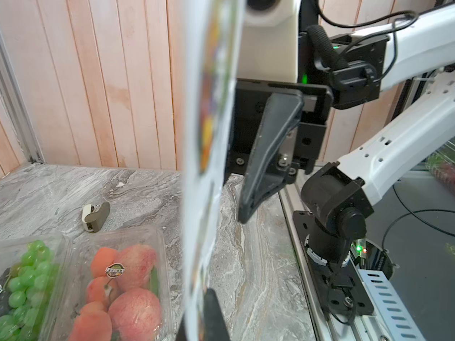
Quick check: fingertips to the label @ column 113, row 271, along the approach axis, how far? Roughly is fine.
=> 16 cm
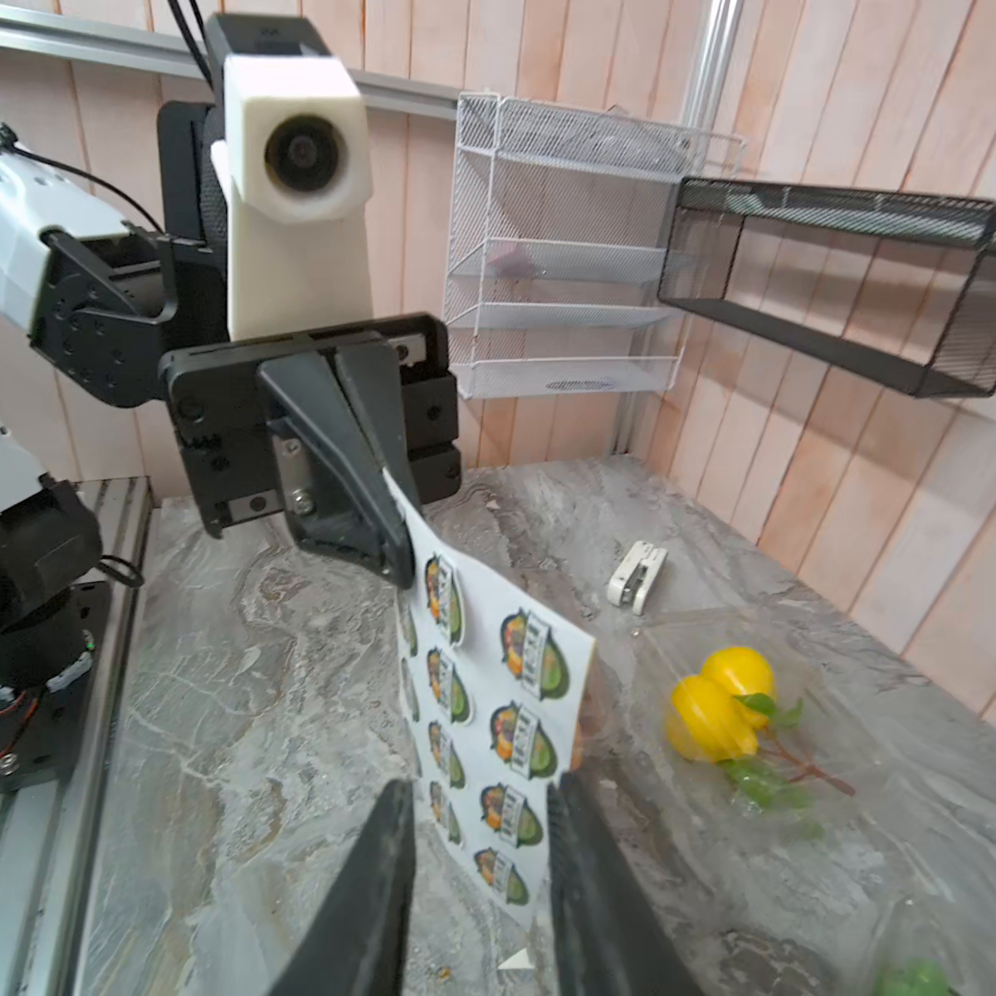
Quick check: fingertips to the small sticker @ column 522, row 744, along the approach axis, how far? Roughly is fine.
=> 2 cm
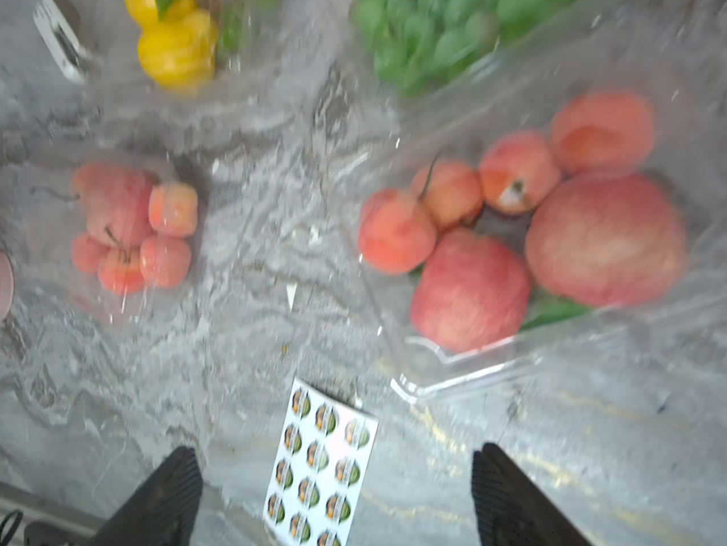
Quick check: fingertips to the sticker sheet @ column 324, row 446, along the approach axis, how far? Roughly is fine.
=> 14 cm
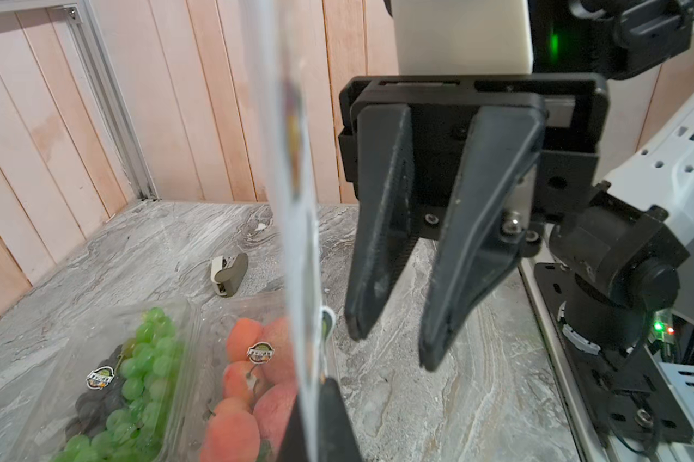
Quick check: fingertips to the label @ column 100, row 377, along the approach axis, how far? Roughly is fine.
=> 16 cm
